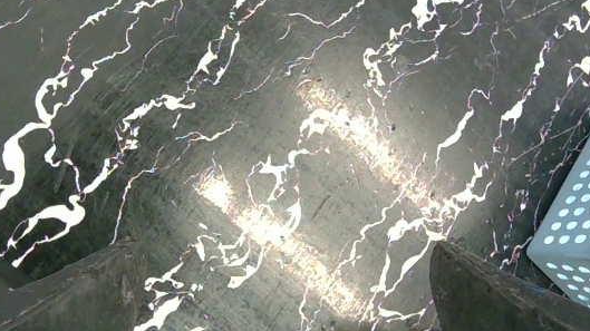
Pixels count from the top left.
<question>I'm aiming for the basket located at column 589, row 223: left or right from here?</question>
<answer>right</answer>
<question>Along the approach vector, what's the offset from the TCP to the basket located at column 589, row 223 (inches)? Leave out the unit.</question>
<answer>5.5</answer>
